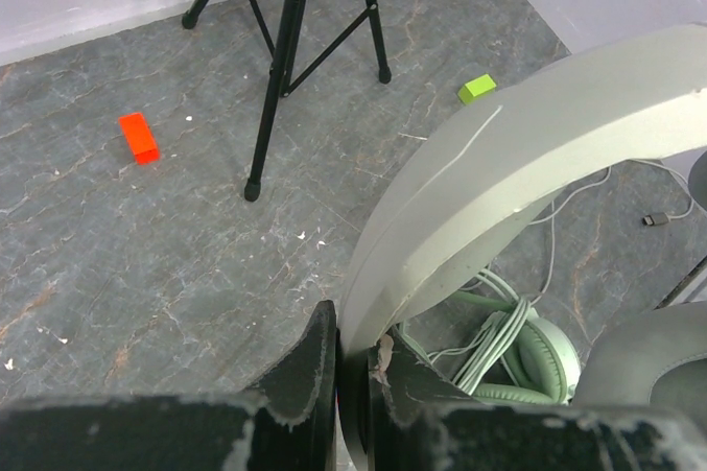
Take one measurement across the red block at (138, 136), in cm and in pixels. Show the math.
Physical size ≈ 5.6 cm
Endpoints: (130, 115), (149, 161)
Size in pixels = √((149 - 130)² + (161 - 115)²) = 50 px
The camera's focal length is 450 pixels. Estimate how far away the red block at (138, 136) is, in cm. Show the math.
Depth = focal length × physical size / size in pixels = 450 × 5.6 / 50 = 50.4 cm
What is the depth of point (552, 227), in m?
0.65
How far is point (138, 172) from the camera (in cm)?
51.6
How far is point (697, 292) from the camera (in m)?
0.68
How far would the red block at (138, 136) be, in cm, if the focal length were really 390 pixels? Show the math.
Depth = focal length × physical size / size in pixels = 390 × 5.6 / 50 = 43.7 cm
